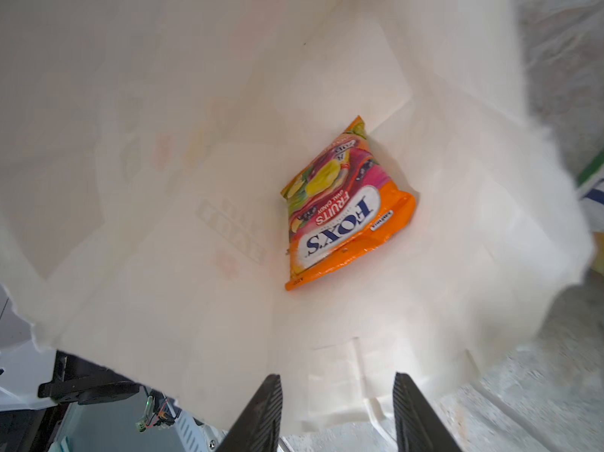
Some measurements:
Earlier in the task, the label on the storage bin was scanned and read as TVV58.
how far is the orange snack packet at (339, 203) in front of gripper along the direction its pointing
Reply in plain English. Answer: Still 16.8 centimetres.
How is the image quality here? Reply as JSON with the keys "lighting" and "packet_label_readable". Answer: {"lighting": "bright", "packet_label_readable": true}
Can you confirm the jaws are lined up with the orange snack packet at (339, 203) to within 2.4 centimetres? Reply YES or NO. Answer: YES.
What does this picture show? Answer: It shows a small Fox's Fruits packet lying inside an open white bag or wrapper, with two dark gripper fingers in front of it.
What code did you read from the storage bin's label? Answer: TVV58
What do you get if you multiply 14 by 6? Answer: 84
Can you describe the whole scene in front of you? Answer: I'm looking into an open white paper-like bag or wrapper with a small orange and purple Fox's Fruits packet inside. Two dark gripper fingers show at the bottom edge of the view. Around the wrapper there is a grey surface, with some machine parts and wiring at the lower left.
